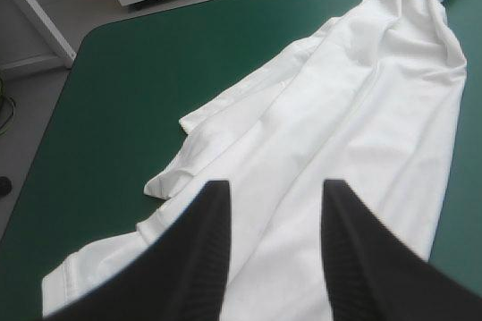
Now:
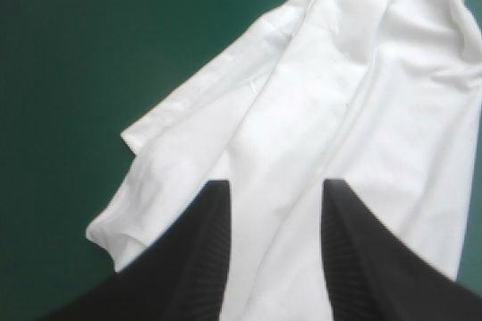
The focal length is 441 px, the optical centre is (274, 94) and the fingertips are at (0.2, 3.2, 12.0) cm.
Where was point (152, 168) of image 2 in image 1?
[201, 136]
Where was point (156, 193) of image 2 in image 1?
[203, 148]
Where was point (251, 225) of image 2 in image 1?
[274, 166]
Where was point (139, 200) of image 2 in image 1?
[189, 154]
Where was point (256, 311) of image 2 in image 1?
[274, 234]
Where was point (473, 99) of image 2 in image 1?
[455, 89]
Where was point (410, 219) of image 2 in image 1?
[403, 168]
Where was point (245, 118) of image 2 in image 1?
[274, 98]
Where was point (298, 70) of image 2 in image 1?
[318, 70]
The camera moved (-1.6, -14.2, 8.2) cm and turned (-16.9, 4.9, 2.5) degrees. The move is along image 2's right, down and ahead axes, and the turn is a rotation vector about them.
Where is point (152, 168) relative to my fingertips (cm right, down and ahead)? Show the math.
In image 1: (201, 136)
Lens distortion: small
With the camera's turn undone = (201, 136) rotated by (16.9, -4.9, -2.5) degrees = (159, 8)
Parallax in y = 8 - 168 = -160 px
Pixels from centre = 8 - 94 = -86 px
Depth = (focal length * move down - pixels from centre * move ahead) / parallax = (441 * (-14.2) - (-86) * 8.2) / (-160) = (-6262.2 - (-705.2)) / (-160) = -5557 / (-160) = 34.7 cm
Right of the camera = (x - centre x) * depth / focal length = (152 - 274) * 34.7 / 441 = -9.6 cm
Down from the camera = (y - centre y) * depth / focal length = (168 - 94) * 34.7 / 441 = 5.8 cm
Offset = (right, down, depth) - fingertips = (-9.6, 5.8, 34.7) - (0.2, 3.2, 12.0) = (-9.8, 2.6, 22.7) cm
Between the fingers? no
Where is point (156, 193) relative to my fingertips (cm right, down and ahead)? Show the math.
In image 1: (203, 148)
Lens distortion: small
With the camera's turn undone = (203, 148) rotated by (16.9, -4.9, -2.5) degrees = (162, 21)
Parallax in y = 21 - 193 = -172 px
Pixels from centre = 21 - 94 = -73 px
Depth = (focal length * move down - pixels from centre * move ahead) / parallax = (441 * (-14.2) - (-73) * 8.2) / (-172) = (-6262.2 - (-598.6)) / (-172) = -5663.6 / (-172) = 32.9 cm
Right of the camera = (x - centre x) * depth / focal length = (156 - 274) * 32.9 / 441 = -8.8 cm
Down from the camera = (y - centre y) * depth / focal length = (193 - 94) * 32.9 / 441 = 7.4 cm
Offset = (right, down, depth) - fingertips = (-8.8, 7.4, 32.9) - (0.2, 3.2, 12.0) = (-9.0, 4.2, 20.9) cm
Between the fingers? no
